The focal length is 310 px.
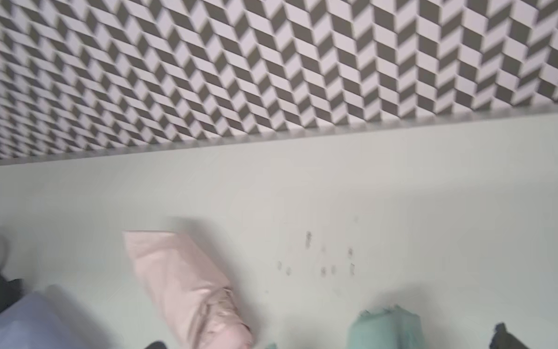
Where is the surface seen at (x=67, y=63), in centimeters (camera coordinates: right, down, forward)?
(-31.3, -15.5, 49.3)

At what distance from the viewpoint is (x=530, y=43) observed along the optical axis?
0.34 metres

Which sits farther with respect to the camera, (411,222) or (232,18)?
(232,18)

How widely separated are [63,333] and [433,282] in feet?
1.27

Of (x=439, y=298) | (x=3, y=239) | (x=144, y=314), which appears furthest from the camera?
(x=3, y=239)

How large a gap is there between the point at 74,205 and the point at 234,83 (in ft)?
1.01

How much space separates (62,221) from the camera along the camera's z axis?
49.6 cm

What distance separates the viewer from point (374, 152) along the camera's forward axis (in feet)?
1.33

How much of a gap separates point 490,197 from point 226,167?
33.7 cm

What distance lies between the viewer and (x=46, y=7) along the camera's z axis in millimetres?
432

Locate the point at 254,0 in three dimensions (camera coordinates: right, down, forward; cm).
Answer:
(-2.7, -19.3, 37.5)

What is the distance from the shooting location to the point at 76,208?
50.5 cm

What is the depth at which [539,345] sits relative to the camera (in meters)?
0.23

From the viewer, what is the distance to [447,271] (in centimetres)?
28.4

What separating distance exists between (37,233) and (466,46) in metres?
0.64

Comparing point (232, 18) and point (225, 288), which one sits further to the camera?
point (232, 18)

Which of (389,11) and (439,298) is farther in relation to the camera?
(389,11)

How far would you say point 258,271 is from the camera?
0.34 meters

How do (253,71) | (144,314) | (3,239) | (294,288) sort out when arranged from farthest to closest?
1. (3,239)
2. (253,71)
3. (144,314)
4. (294,288)

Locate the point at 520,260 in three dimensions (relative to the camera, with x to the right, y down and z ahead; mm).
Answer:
(222, 73, 270)

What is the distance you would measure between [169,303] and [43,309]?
0.19 m

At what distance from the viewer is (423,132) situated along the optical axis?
0.40 m

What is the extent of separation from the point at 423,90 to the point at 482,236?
0.20 metres
